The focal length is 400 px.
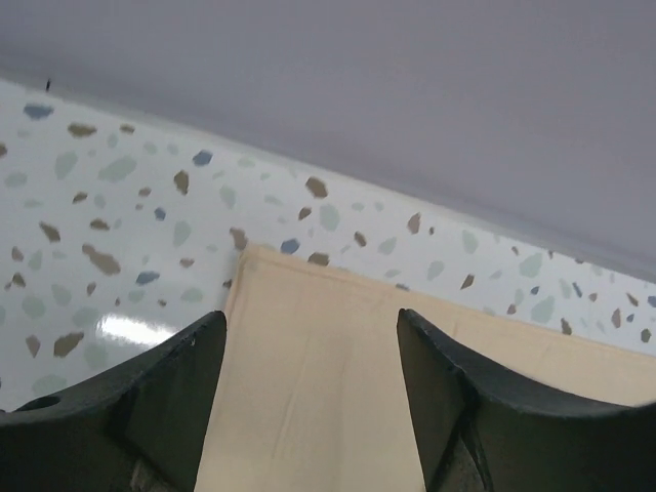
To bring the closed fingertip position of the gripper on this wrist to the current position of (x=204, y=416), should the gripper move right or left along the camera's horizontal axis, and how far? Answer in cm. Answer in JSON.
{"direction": "left", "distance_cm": 3.0}

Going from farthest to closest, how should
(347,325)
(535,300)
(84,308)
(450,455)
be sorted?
(535,300)
(347,325)
(84,308)
(450,455)

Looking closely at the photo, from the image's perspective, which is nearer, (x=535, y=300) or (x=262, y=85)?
(x=262, y=85)

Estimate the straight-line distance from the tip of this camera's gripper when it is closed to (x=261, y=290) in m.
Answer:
0.17

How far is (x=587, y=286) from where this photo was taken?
0.40 metres

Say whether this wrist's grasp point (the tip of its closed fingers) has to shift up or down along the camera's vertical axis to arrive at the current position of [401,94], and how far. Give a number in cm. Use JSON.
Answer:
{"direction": "up", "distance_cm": 12.3}

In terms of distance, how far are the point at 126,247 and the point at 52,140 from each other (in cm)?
9.7

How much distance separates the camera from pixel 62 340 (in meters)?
0.27

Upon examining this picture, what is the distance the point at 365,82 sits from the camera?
250mm

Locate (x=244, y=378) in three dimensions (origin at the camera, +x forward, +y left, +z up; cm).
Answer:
(29.2, 6.6, -9.5)

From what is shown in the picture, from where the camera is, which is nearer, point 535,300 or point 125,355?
point 125,355

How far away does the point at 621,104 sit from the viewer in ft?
0.74

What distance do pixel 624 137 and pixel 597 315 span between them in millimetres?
215

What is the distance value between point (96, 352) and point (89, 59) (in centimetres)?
20.8

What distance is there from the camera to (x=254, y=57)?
0.814 feet

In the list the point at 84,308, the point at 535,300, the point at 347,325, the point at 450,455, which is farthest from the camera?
the point at 535,300

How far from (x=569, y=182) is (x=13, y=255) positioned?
0.41 metres

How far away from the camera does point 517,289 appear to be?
377 mm

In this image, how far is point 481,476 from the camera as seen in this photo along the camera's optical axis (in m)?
0.07

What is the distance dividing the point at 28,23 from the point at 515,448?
0.35m

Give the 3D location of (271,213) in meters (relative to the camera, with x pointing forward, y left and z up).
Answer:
(0.327, 0.052, 0.029)

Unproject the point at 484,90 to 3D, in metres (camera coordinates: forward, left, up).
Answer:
(0.236, -0.089, 0.094)

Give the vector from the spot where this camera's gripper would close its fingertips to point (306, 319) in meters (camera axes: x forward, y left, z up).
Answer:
(0.167, 0.014, -0.031)

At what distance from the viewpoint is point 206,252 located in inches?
12.03

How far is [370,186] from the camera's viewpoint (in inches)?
14.14

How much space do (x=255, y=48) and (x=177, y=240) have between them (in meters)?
0.15

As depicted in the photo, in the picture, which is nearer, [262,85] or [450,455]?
[450,455]
